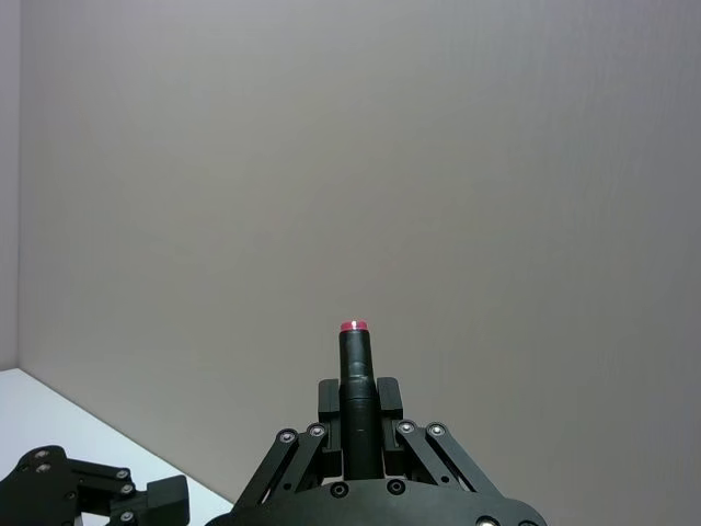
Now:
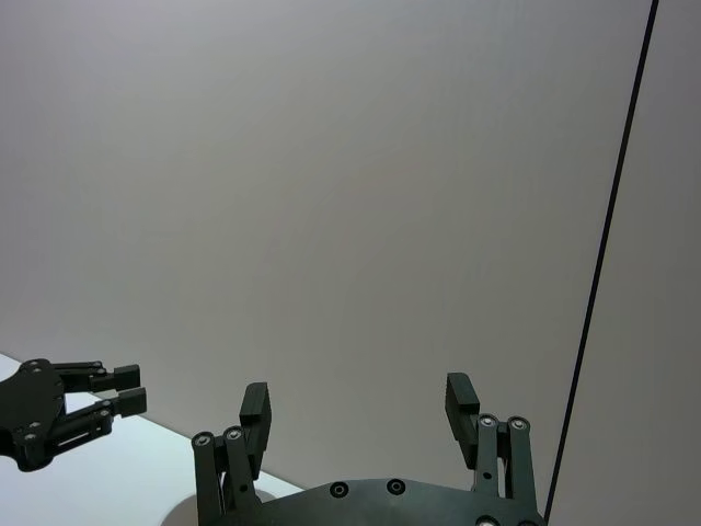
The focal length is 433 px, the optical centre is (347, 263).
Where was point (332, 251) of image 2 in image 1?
[466, 282]
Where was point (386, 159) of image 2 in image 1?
[559, 145]
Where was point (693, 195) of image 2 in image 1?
out of view
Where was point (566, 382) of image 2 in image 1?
out of view
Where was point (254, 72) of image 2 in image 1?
[354, 41]
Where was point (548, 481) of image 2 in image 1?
out of view
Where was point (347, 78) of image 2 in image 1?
[496, 31]
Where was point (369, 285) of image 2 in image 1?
[527, 334]
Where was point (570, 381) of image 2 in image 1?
out of view
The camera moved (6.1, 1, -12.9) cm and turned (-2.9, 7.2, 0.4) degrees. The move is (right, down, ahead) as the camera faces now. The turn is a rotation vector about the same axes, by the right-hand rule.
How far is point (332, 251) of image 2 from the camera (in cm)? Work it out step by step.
Match in image 1: (466, 282)
Lens distortion: small
Without the rotation = (466, 282) rotated by (2.9, -7.2, -0.4) degrees = (409, 259)
Parallax in x = 409 - 332 = 77 px
Pixels from centre = 409 - 347 = 62 px
Depth = (focal length · move right - pixels from centre · move ahead) / parallax = (433 · 6.1 - 62 · (-12.9)) / 77 = (2641.3 - (-799.8)) / 77 = 3441.1 / 77 = 44.7 cm
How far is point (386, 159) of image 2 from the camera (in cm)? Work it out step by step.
Match in image 1: (559, 145)
Lens distortion: small
Without the rotation = (559, 145) rotated by (2.9, -7.2, -0.4) degrees = (497, 127)
Parallax in x = 497 - 386 = 111 px
Pixels from centre = 497 - 347 = 150 px
Depth = (focal length · move right - pixels from centre · move ahead) / parallax = (433 · 6.1 - 150 · (-12.9)) / 111 = (2641.3 - (-1935)) / 111 = 4576.3 / 111 = 41.2 cm
